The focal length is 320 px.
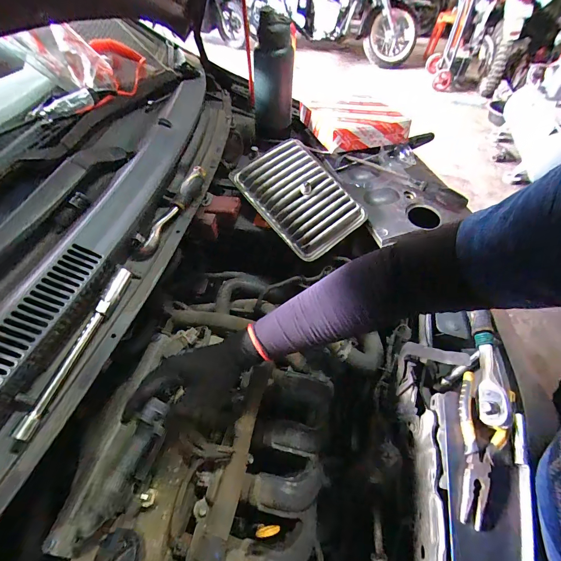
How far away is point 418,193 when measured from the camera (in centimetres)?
65.1

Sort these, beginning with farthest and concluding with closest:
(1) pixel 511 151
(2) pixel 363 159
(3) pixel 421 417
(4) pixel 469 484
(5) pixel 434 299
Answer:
(1) pixel 511 151 → (2) pixel 363 159 → (3) pixel 421 417 → (4) pixel 469 484 → (5) pixel 434 299

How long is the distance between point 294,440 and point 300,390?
82 mm

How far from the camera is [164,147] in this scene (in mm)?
551

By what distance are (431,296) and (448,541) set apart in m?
0.29

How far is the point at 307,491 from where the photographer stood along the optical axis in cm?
47.7

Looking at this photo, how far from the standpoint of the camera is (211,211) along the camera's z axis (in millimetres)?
593

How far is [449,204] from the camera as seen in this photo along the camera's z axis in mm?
641

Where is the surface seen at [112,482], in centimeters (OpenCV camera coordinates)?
(-19.0, 22.8, 35.8)

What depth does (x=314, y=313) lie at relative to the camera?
407 mm

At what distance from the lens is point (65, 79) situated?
0.53 m

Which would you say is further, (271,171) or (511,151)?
(511,151)

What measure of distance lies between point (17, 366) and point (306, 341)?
0.31 meters

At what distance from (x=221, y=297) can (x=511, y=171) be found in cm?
238.0

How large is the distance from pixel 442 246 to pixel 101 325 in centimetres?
40.6

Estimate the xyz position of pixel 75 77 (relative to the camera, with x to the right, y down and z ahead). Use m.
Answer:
(-0.343, -0.340, 0.531)

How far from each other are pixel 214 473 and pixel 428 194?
0.64 metres

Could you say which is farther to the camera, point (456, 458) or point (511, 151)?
point (511, 151)

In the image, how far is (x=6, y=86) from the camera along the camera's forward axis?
610mm

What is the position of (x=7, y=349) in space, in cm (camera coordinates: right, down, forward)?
(-27.1, 6.9, 31.5)

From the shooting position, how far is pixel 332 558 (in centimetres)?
66.3

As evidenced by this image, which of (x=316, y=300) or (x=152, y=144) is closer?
(x=316, y=300)

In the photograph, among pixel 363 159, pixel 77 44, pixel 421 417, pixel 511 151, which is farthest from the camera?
pixel 511 151
